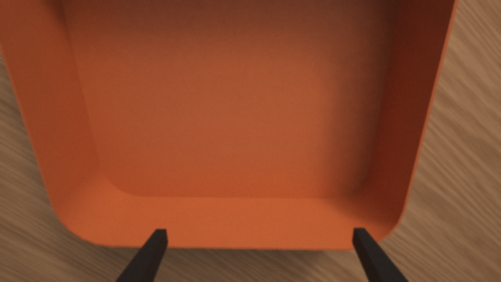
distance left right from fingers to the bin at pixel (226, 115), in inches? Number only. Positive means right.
-1.2
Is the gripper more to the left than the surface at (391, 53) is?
yes
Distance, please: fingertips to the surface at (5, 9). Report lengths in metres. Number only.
0.218
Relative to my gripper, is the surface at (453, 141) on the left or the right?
right
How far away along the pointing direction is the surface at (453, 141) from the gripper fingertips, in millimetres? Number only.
173
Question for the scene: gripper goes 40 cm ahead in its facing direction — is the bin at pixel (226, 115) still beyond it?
no
